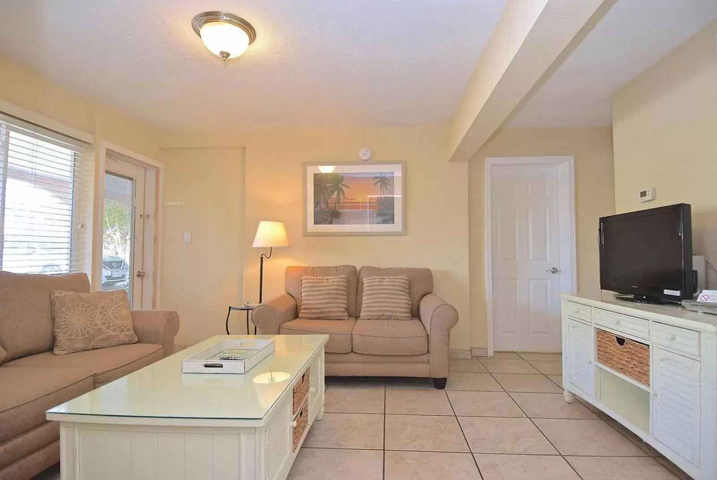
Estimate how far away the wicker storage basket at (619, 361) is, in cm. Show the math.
Edge pixels: (596, 329), (648, 386)
True span ≈ 41.0 cm
Span in the image = √((648 - 596)² + (386 - 329)²) = 77 px
Focal length ≈ 380 px
Distance = focal length · true span / span in the image = 380 · 41.0 / 77 = 202.3 cm
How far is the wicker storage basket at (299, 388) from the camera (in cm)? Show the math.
Edge pixels: (309, 368), (292, 414)
True span ≈ 23.2 cm
Span in the image = √((309 - 292)² + (414 - 368)²) = 49 px
Distance = focal length · true span / span in the image = 380 · 23.2 / 49 = 179.9 cm
